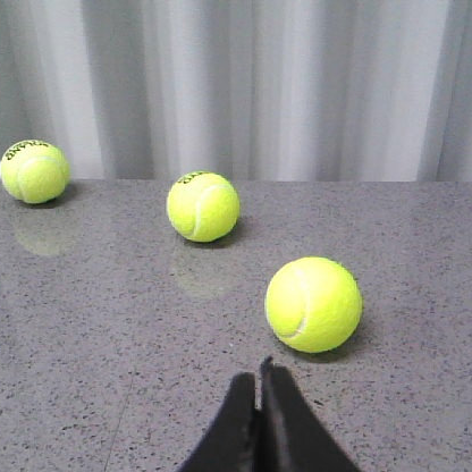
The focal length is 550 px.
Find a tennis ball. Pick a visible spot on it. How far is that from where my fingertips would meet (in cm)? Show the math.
Where the fingertips would meet: at (262, 411), depth ~ 11.7 cm
Tennis ball: at (312, 302), depth ~ 36.3 cm
Forward = object depth - fingertip depth = 36.3 - 11.7 = 24.6 cm
Right of the fingertips ~ 3.4 cm
Down from the fingertips ~ -0.4 cm
Distance = sqrt(forward**2 + right**2 + down**2) = sqrt(24.6**2 + 3.4**2 + (-0.4)**2) = 24.8 cm
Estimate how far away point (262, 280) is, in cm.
48.2
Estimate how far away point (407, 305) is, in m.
0.449
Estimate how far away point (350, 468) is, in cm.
7.8
